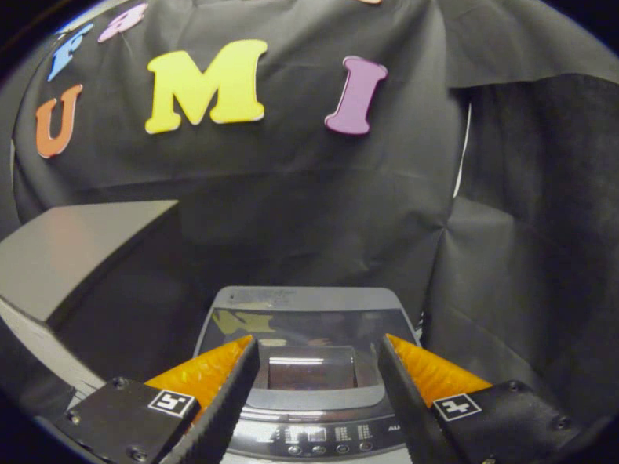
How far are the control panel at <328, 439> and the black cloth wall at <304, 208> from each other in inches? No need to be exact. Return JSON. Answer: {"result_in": 28}
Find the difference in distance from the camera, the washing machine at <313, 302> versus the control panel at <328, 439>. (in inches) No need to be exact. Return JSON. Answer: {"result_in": 9}
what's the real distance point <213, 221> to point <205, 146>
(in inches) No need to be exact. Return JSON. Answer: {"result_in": 11}
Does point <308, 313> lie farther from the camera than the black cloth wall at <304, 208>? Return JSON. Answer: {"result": false}
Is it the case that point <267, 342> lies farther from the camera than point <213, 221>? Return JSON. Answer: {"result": false}
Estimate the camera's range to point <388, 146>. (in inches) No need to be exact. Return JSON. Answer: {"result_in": 30}
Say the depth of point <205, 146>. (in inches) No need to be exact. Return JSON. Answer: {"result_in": 26}
